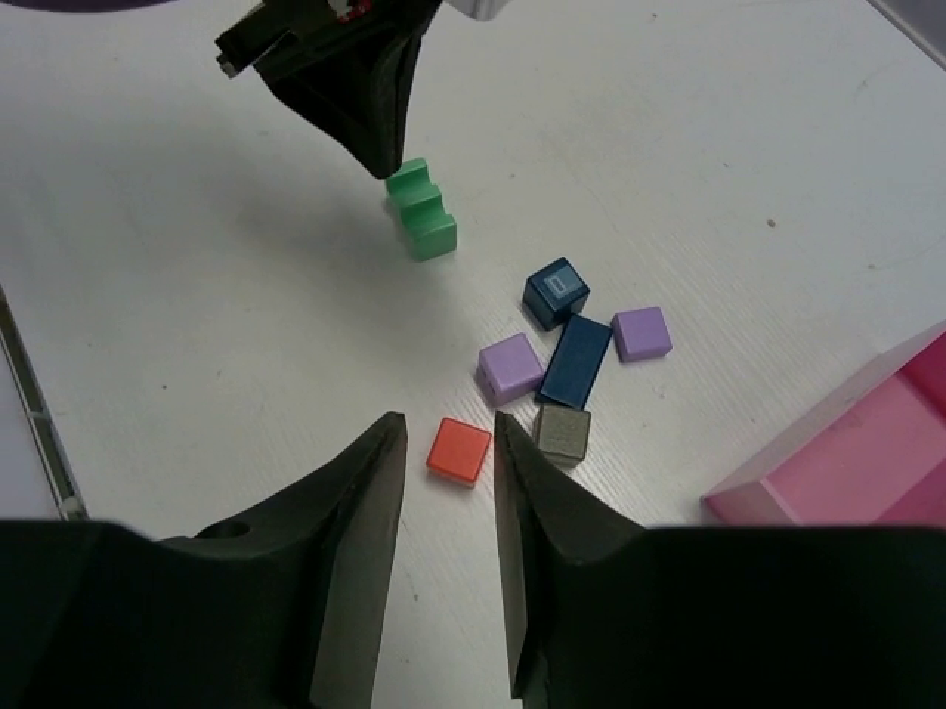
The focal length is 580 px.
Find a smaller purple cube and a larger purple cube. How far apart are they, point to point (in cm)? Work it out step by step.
Smaller purple cube: at (642, 333), depth ≈ 36.5 cm
Larger purple cube: at (510, 367), depth ≈ 33.9 cm
Offset across the image ≈ 8.7 cm
Depth offset = 36.5 - 33.9 = 2.6 cm
Straight-line distance = √(offset across the image² + depth offset²) = √(8.7² + 2.6²) = 9.1 cm
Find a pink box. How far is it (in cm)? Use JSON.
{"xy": [858, 443], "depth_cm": 35.6}
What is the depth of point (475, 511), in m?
0.341
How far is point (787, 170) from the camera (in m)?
0.426
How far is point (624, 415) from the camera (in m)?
0.362
